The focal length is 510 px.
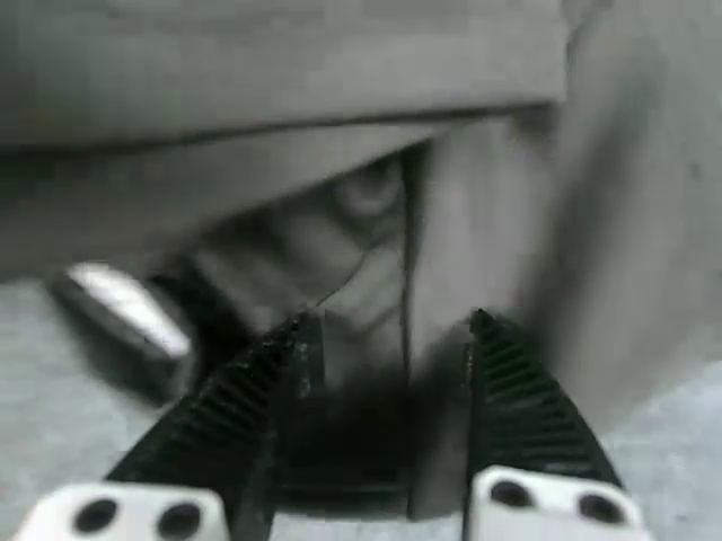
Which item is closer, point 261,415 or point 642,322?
point 261,415

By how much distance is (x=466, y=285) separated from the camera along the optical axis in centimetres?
12.2

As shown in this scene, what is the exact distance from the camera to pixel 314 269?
0.121m

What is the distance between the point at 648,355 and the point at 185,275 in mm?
111

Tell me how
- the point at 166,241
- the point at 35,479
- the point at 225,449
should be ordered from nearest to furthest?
the point at 225,449 → the point at 166,241 → the point at 35,479

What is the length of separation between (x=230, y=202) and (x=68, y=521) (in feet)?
0.213

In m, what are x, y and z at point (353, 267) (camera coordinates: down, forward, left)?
(0.001, 0.121, 0.000)

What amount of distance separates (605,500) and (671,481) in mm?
97

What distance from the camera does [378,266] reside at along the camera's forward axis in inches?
4.76

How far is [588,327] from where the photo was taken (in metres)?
0.121

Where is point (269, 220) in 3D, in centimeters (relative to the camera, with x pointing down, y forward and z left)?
(-1.0, 11.5, 1.9)

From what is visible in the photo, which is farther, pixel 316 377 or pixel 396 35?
pixel 316 377

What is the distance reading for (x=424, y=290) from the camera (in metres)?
0.121

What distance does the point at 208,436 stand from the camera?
90 millimetres

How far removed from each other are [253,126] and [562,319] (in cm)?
8.3

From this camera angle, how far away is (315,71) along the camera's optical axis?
0.102 meters

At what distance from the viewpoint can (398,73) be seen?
0.337 ft

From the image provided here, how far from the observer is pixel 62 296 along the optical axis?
0.118 m

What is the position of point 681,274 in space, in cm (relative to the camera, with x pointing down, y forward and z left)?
(0.2, 11.7, -7.5)

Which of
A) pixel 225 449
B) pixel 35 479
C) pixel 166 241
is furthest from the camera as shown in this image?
pixel 35 479

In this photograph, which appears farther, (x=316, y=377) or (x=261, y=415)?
(x=316, y=377)

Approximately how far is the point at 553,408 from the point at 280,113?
0.078 meters

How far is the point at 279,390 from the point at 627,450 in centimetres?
10.3
